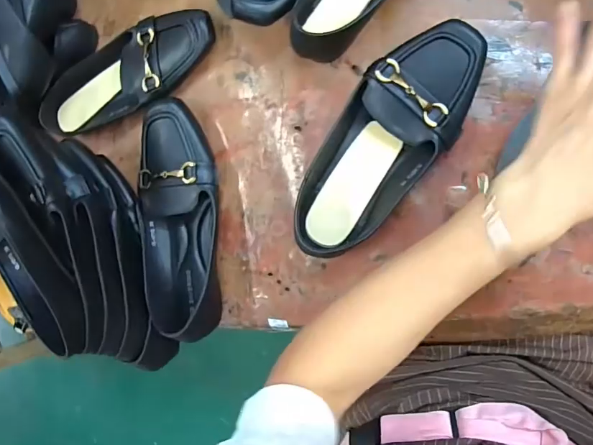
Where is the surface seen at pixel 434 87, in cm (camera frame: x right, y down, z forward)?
(11.2, -11.2, 34.3)

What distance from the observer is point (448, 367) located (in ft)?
1.39

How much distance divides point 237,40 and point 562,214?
1.161ft

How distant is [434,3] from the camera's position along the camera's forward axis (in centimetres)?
37.0

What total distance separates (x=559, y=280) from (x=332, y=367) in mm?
231

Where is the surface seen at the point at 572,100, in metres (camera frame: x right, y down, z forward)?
(0.166, -0.076, 0.226)

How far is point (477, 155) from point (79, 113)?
455 mm

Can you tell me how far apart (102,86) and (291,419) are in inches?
16.96

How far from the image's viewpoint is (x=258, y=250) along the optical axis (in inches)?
17.40

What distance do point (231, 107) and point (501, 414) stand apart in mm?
405

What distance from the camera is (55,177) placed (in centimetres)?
35.3

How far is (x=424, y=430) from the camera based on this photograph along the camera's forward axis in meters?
0.38

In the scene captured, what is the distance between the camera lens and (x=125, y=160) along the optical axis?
0.49 metres

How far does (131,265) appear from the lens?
43.1 centimetres

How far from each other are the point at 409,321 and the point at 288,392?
0.09m

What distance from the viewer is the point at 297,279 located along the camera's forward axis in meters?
0.43

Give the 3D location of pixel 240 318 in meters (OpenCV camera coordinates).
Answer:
(-0.060, 0.099, 0.454)

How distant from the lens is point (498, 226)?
9.35 inches
